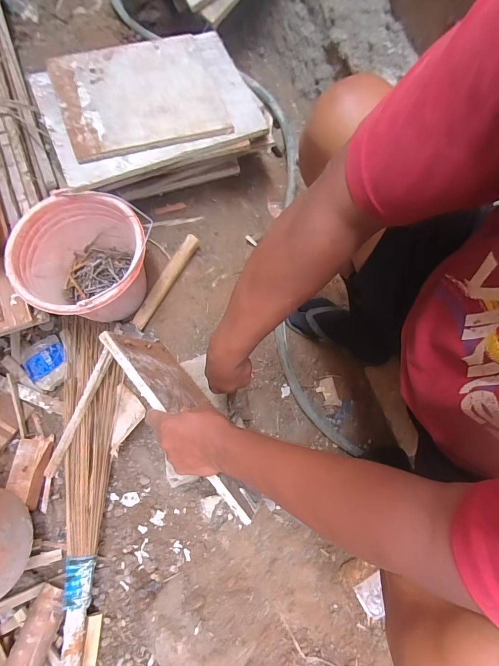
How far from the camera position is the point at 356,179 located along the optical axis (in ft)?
0.945

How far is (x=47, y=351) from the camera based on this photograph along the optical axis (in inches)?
30.99

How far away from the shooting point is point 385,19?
848 millimetres

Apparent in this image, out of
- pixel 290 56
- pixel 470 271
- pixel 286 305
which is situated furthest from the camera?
pixel 290 56

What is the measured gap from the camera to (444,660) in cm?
20.1

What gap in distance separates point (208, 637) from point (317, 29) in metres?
1.418

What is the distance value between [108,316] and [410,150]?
2.201 ft

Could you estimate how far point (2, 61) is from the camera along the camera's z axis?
973mm

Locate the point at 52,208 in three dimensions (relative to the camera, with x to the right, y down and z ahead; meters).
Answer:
(-0.387, -0.234, 0.726)

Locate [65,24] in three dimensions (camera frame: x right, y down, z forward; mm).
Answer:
(-571, -943, 1233)

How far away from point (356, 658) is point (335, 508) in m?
0.574

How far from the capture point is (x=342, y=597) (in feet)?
1.938

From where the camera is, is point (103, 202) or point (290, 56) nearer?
point (103, 202)

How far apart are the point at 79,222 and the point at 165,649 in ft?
2.803

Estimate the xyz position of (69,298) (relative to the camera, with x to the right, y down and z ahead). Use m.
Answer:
(-0.394, -0.063, 0.777)

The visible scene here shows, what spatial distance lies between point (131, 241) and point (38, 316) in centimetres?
24.2

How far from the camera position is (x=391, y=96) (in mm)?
272

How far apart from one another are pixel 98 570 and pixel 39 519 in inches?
6.40

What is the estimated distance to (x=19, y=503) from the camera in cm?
64.5

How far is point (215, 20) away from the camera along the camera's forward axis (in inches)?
39.82

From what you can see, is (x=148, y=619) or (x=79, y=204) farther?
(x=79, y=204)

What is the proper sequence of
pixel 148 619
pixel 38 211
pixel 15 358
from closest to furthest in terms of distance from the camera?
1. pixel 148 619
2. pixel 38 211
3. pixel 15 358
